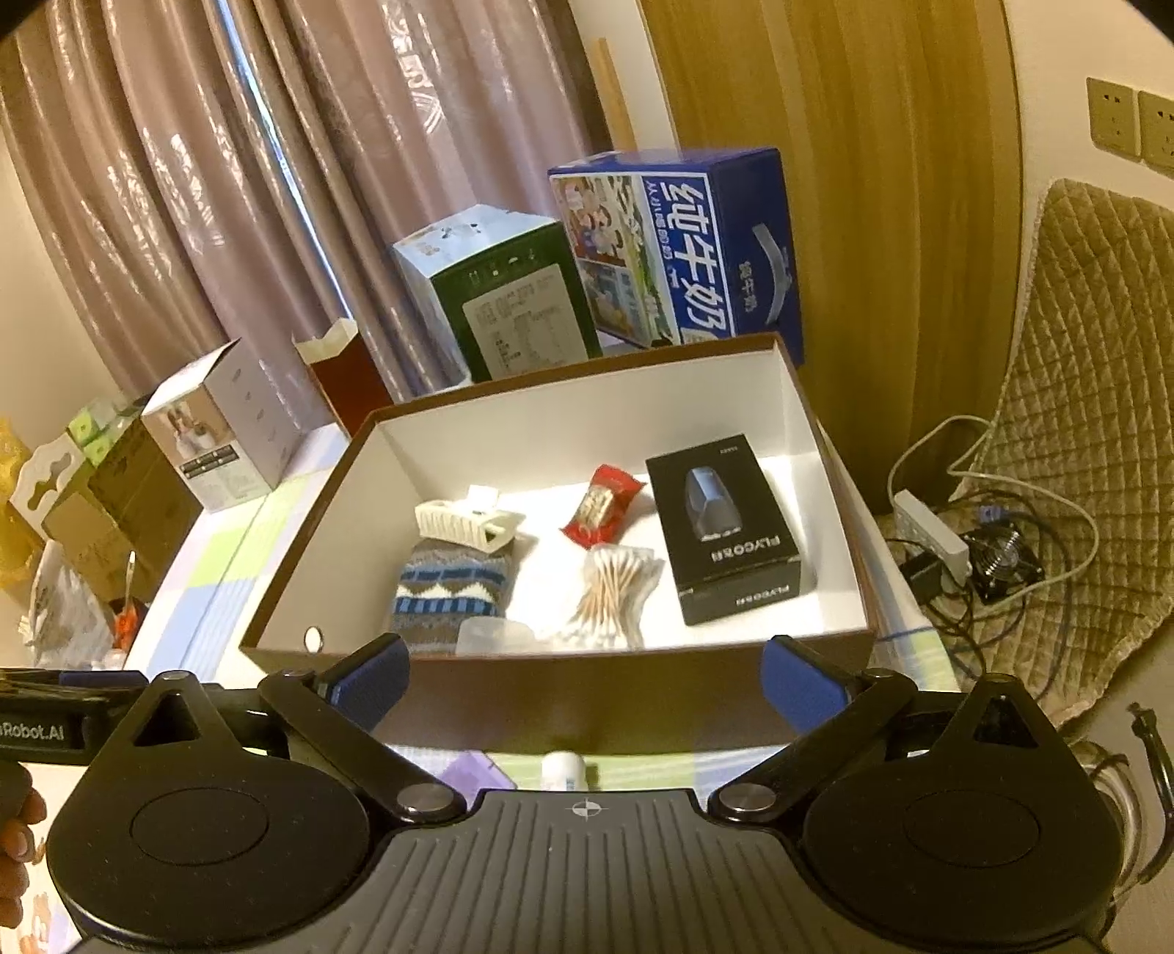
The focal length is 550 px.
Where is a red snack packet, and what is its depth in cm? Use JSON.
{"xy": [604, 507], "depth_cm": 41.0}
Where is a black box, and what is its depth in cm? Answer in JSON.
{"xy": [723, 536], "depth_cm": 33.6}
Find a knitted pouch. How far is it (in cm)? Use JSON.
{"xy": [452, 588], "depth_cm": 39.5}
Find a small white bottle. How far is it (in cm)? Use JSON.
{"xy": [563, 771], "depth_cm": 27.7}
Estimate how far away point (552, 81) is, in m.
1.02
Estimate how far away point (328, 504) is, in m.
0.38
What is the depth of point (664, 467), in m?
0.40
